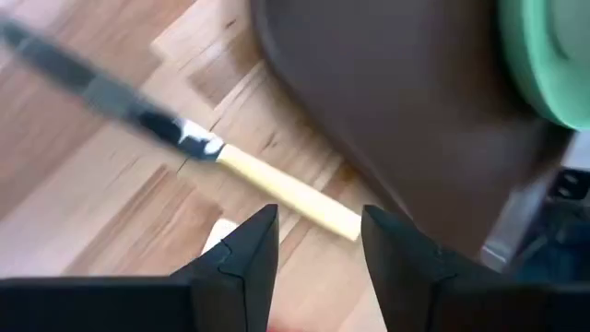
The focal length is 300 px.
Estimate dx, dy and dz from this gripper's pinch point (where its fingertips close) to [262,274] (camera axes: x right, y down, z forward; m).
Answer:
(-0.019, 0.008, -0.032)

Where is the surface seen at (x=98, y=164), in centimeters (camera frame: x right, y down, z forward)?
(-9.5, -0.2, 14.0)

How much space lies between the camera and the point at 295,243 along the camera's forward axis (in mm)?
198

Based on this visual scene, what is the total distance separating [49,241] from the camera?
0.134m

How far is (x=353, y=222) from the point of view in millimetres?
212

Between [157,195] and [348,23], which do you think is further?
[348,23]

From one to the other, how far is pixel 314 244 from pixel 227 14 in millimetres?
152

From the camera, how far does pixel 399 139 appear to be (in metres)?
0.233

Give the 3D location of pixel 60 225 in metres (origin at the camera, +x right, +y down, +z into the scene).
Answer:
(-0.109, 0.026, 0.136)

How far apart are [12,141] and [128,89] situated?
50 millimetres

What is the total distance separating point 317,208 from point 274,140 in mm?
54

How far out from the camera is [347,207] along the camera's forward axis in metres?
0.213

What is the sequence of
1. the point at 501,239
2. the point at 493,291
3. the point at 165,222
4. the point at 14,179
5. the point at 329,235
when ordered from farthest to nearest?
the point at 501,239 > the point at 329,235 > the point at 165,222 > the point at 14,179 > the point at 493,291

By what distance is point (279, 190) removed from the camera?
18.6 centimetres

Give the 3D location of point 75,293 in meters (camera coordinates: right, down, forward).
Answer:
(-0.026, 0.015, 0.035)

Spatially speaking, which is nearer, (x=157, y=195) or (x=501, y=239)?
(x=157, y=195)

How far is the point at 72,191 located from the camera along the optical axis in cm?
13.6

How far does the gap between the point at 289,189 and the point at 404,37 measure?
0.480 feet

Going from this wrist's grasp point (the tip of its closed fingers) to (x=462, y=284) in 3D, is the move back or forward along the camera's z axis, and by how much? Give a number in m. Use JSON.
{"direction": "back", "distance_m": 0.054}

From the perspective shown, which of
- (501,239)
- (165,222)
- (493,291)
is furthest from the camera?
(501,239)

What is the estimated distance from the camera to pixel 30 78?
12.6 cm

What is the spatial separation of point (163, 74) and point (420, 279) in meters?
0.147

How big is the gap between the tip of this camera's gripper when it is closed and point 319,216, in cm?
9.3

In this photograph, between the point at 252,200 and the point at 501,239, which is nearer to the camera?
the point at 252,200

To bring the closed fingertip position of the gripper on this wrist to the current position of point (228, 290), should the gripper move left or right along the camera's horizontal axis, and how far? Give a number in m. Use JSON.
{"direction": "left", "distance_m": 0.023}

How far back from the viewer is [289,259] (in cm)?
19.7

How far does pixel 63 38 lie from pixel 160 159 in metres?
0.066
